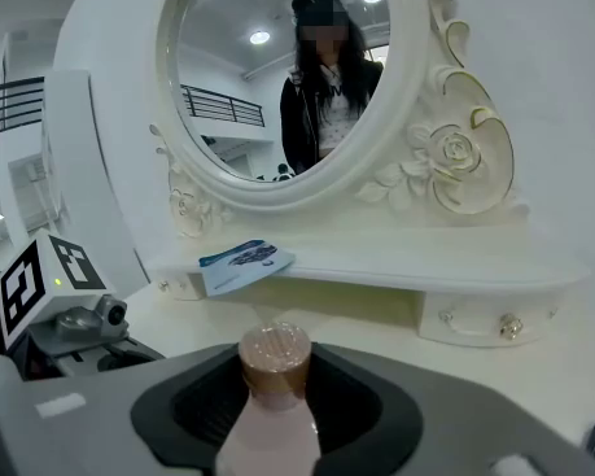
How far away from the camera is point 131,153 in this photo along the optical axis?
0.541 meters

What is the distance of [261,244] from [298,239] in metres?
0.063

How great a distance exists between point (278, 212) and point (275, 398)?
0.895 ft

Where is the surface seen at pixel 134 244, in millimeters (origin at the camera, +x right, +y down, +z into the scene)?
(-852, 27, 830)

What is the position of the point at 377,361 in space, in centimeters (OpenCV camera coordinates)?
(3.7, 5.5, 7.7)

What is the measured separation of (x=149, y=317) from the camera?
0.334 m

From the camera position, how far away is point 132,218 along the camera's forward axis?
2.362 feet

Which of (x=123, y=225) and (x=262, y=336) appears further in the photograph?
(x=123, y=225)

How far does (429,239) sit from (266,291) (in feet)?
0.907

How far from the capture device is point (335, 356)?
8.4 centimetres

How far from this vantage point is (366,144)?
23.2 cm

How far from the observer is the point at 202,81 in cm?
330.6

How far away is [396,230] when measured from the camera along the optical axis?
267mm

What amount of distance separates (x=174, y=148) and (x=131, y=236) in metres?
0.759

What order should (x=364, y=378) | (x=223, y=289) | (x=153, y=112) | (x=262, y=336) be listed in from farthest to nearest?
(x=153, y=112)
(x=223, y=289)
(x=262, y=336)
(x=364, y=378)

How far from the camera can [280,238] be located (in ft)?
1.126

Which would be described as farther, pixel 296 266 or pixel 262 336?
pixel 296 266
